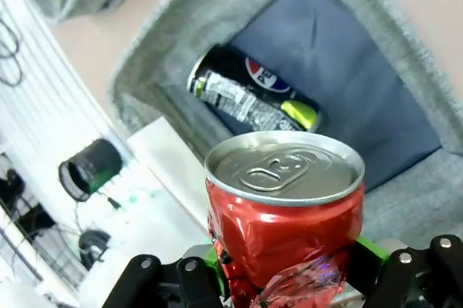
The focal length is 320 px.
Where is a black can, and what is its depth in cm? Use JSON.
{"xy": [227, 78], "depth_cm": 25.6}
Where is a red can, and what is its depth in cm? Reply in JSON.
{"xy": [286, 189], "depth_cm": 11.2}
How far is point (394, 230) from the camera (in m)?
0.30
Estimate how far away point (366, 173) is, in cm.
32.0
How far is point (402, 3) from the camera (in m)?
0.26
